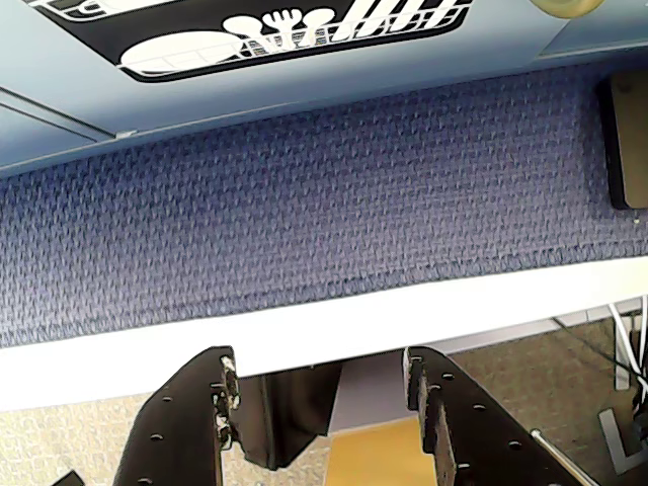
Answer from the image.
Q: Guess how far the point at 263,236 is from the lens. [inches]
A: Maybe 10.3 inches.
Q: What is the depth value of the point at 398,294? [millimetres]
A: I'd say 265 millimetres.
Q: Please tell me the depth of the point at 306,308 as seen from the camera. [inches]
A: It's roughly 10.5 inches from the lens.
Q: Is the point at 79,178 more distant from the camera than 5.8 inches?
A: yep
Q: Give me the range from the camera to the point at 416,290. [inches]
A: 10.4 inches or so.
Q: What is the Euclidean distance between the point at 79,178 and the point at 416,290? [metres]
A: approx 0.142 metres
